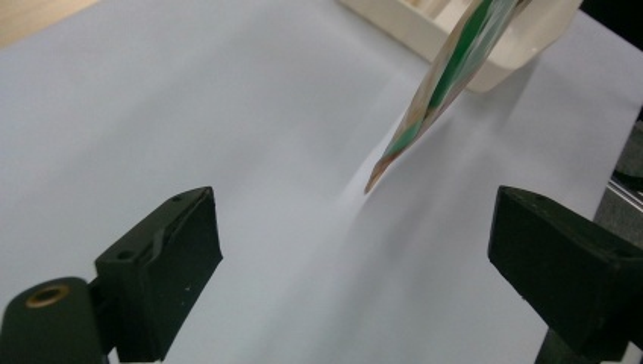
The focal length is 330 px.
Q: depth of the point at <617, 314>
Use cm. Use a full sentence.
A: The estimated depth of the point at <617, 314> from the camera is 6.2 centimeters.
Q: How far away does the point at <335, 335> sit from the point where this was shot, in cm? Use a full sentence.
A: The estimated depth of the point at <335, 335> from the camera is 24.4 centimeters.
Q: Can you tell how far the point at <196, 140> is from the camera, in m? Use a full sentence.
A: From where the picture was taken, the point at <196, 140> is about 0.276 meters away.
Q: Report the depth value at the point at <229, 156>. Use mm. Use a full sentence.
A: The point at <229, 156> has a depth from the camera of 277 millimeters.
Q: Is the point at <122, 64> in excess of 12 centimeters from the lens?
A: Yes
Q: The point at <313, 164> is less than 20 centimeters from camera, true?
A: No
